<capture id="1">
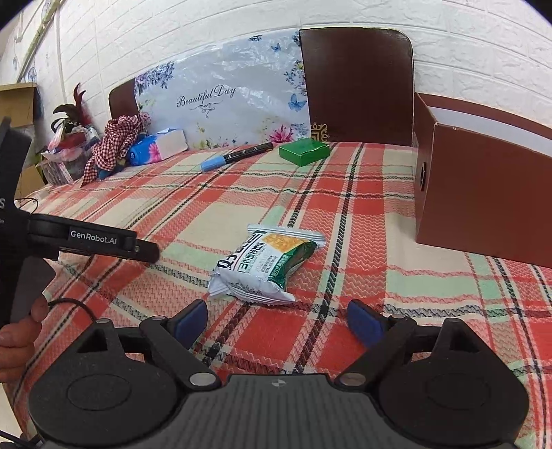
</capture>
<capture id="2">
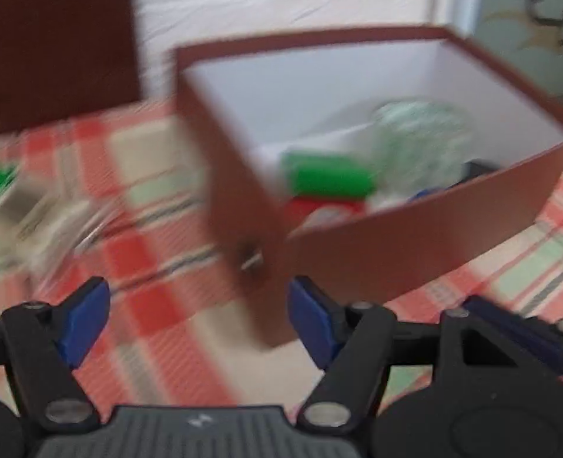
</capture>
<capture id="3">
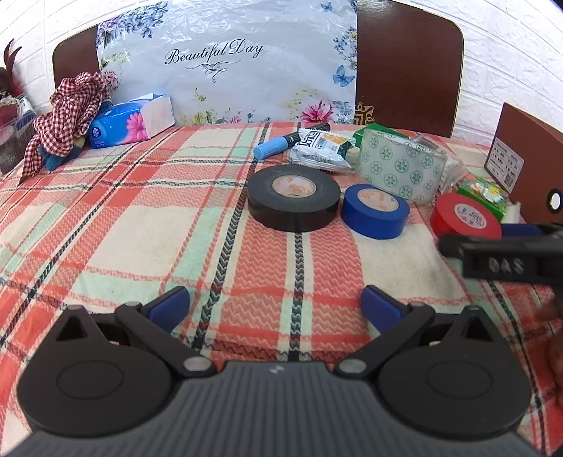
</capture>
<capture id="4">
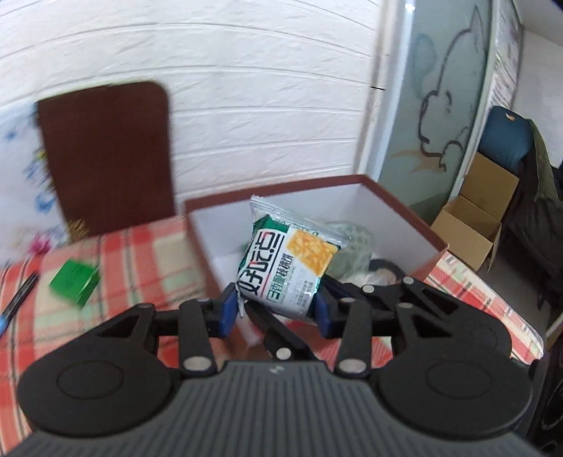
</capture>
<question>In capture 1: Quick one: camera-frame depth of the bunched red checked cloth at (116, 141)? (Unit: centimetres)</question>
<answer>49.8</answer>
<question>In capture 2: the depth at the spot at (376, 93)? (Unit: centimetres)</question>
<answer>39.2</answer>
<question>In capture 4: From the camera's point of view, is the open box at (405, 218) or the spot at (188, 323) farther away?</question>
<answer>open box at (405, 218)</answer>
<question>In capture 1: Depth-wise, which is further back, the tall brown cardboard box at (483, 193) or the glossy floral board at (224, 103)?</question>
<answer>glossy floral board</answer>
